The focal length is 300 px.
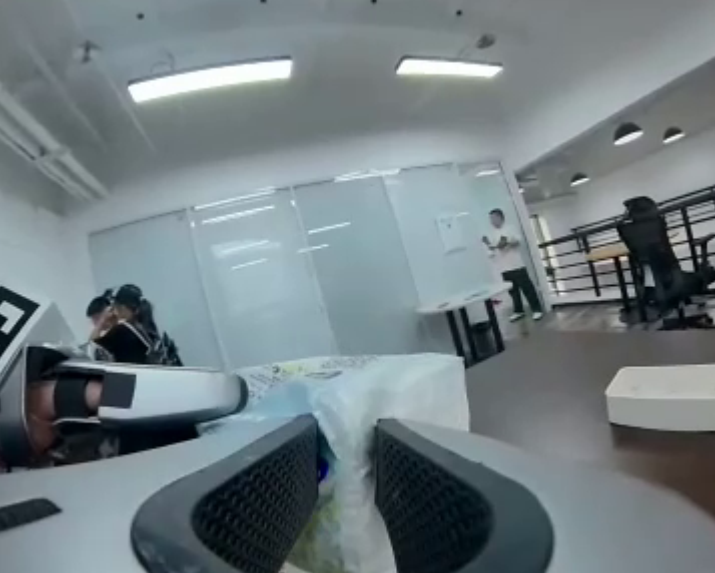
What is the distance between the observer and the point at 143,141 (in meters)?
2.534

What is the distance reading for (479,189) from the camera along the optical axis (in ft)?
12.542

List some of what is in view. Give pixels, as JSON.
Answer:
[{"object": "packet", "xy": [349, 425]}]

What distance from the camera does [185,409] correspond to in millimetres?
136

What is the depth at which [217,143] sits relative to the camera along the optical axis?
2.803m

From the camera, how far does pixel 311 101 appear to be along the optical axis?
3.148 meters

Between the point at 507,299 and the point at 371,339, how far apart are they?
208.6 cm

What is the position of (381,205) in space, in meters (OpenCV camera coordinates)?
(0.274, -0.914, 3.331)

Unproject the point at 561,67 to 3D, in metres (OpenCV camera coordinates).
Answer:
(2.519, -2.636, 2.770)

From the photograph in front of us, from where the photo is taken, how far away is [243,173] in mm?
2879

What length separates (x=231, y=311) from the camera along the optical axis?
2762mm

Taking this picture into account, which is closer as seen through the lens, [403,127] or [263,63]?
[263,63]

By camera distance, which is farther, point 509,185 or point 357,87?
point 509,185

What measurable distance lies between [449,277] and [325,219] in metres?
1.613

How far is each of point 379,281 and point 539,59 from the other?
3558 millimetres

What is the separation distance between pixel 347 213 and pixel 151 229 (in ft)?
6.622

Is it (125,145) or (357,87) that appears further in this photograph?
(357,87)

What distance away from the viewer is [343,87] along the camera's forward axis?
313.4 centimetres
